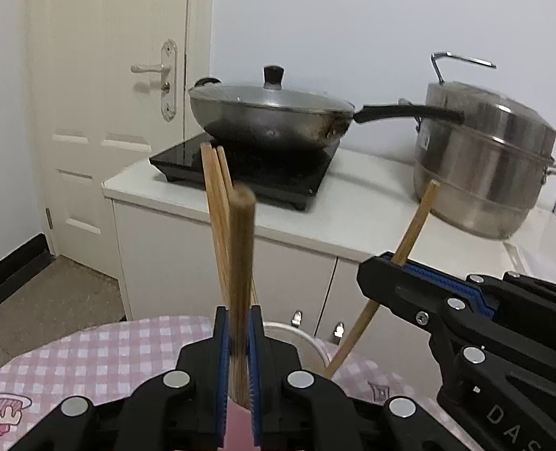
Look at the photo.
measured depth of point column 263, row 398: 7 centimetres
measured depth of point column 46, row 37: 91 centimetres
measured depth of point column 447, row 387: 8 centimetres
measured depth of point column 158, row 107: 95 centimetres
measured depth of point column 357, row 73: 75 centimetres
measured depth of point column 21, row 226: 128 centimetres
